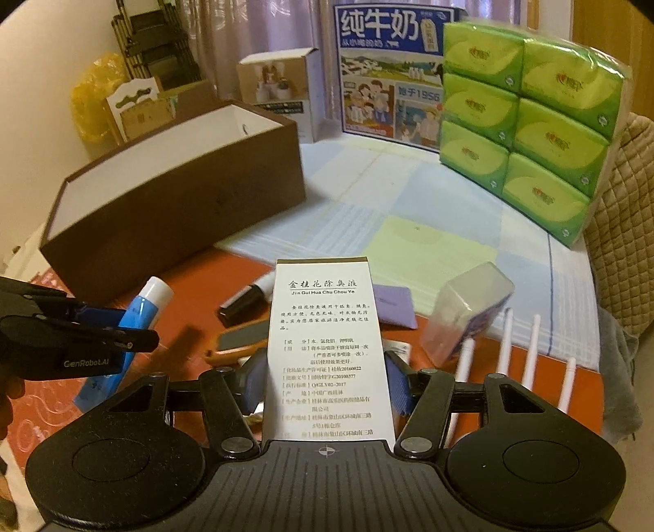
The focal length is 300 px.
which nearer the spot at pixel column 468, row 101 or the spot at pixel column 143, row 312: spot at pixel column 143, row 312
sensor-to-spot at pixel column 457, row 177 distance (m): 0.438
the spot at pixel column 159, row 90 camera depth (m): 1.219
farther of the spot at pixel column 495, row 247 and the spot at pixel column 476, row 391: spot at pixel column 495, row 247
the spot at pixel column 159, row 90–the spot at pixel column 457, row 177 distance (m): 1.611
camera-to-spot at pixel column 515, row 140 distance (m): 0.317
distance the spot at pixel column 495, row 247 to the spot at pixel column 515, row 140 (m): 0.154
